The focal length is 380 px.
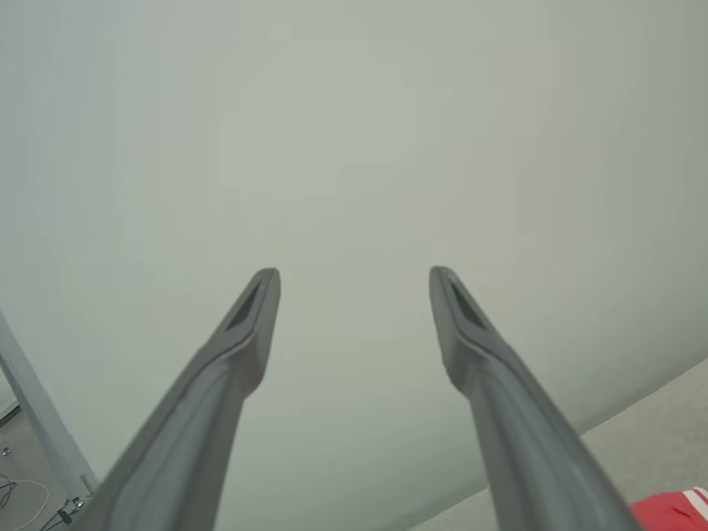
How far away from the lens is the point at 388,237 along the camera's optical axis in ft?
1.731

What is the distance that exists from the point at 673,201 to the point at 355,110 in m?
0.554

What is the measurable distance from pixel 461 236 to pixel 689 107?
1.468 feet

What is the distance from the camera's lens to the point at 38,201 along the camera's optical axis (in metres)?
0.425

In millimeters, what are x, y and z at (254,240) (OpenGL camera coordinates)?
(-131, 33, -489)

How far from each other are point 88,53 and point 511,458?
1.827ft

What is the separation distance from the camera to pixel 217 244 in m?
0.480

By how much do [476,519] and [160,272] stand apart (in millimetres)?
451

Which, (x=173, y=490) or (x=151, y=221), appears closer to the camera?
(x=173, y=490)

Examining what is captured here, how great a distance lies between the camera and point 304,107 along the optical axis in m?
0.472

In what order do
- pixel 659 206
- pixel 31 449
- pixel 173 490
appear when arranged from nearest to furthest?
pixel 173 490 < pixel 659 206 < pixel 31 449

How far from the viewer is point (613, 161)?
0.586 m

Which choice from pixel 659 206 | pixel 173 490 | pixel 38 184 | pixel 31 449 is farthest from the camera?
pixel 31 449

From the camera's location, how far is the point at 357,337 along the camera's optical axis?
1.783ft

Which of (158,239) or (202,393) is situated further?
(158,239)

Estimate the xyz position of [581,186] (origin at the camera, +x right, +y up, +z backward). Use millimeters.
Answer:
(349, 122, -581)

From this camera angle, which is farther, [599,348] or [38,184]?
[599,348]

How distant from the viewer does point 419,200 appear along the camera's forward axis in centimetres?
52.8

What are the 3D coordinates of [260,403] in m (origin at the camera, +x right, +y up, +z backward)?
(-0.133, -0.194, -0.528)

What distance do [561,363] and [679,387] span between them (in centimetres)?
18.2

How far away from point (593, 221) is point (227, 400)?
66.6 cm

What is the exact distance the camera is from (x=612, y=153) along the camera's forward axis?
0.583 metres

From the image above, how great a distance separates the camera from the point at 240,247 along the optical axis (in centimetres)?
48.7
